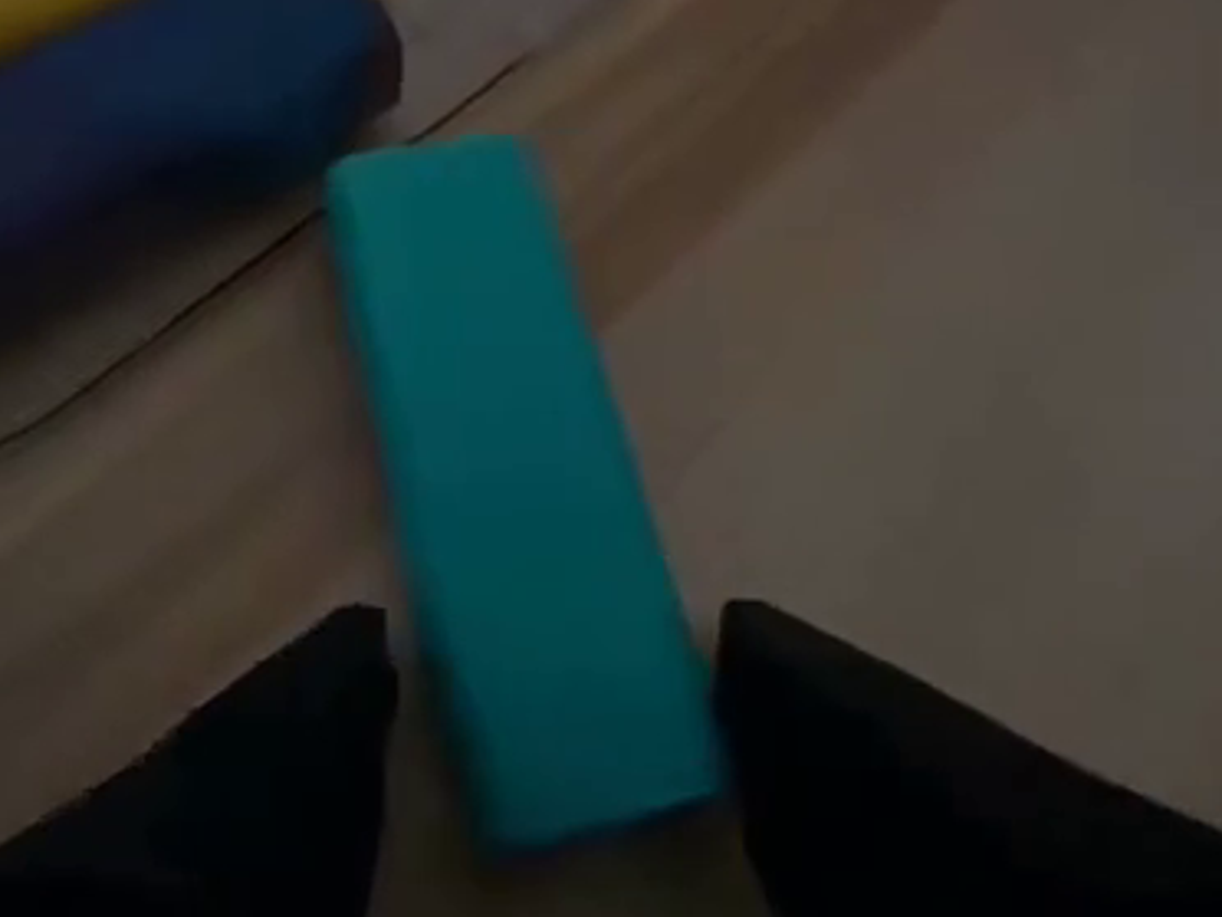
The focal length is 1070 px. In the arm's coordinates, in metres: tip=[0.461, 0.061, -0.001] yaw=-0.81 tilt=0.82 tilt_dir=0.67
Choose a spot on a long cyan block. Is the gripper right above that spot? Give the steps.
Long cyan block: at (510, 497)
Spot straight below the gripper: (566, 659)
Error right in the image ≈ -0.009 m
Error up in the image ≈ 0.010 m
Image right, in the arm's axes = (cos(yaw), sin(yaw)) = (cos(-0.81), sin(-0.81)) = (0.689, -0.724)
Image up, in the arm's axes = (-sin(yaw), cos(yaw)) = (0.724, 0.689)
Move = error right · image right + error up · image up = -0.009 · (0.689, -0.724) + 0.010 · (0.724, 0.689) = (0.001, 0.013) m
Target = tip + move = (0.461, 0.061) + (0.001, 0.013) = (0.462, 0.074) m
Distance to move = √(0.001² + 0.013²) = 0.013 m
Lined up (within 0.02 m)? 0.013 < 0.02, so yes
